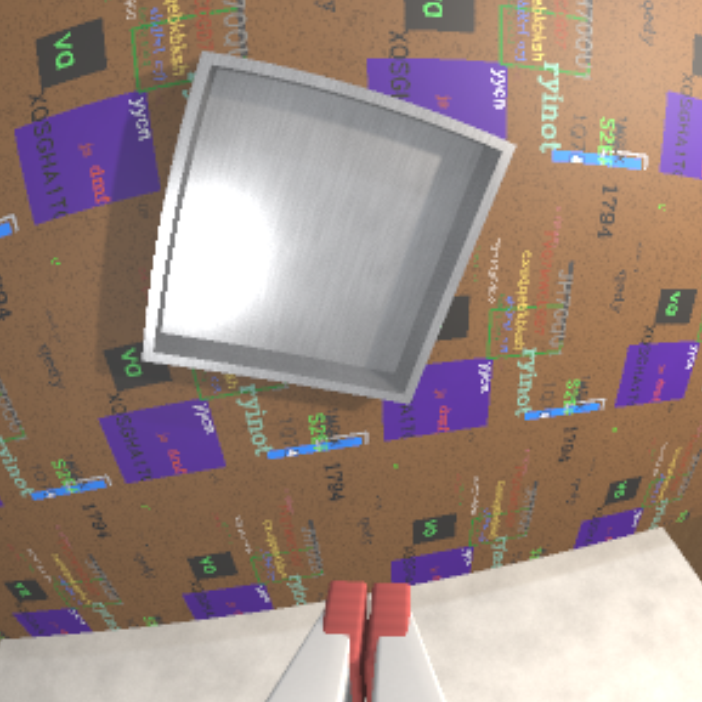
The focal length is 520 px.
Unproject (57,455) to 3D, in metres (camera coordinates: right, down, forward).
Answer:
(-0.240, 0.072, 0.368)

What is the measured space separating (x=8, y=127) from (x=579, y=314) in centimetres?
42.6

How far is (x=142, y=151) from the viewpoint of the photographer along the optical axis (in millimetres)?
287

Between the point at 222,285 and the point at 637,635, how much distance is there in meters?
0.646

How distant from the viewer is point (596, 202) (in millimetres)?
341

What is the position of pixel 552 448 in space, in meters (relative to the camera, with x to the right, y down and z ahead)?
(0.185, 0.085, 0.443)

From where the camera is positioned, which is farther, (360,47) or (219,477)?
(219,477)

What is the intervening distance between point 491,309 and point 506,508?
0.706 ft

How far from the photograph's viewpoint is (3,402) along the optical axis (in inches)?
13.36

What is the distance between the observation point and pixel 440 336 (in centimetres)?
37.6

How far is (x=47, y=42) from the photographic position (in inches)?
9.57

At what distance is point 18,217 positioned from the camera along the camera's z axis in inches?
11.30

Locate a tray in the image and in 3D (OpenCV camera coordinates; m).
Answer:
(314,229), at (-0.024, -0.078, 0.325)

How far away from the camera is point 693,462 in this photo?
19.23 inches

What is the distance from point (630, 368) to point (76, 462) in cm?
47.8

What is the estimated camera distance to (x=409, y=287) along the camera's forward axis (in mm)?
352
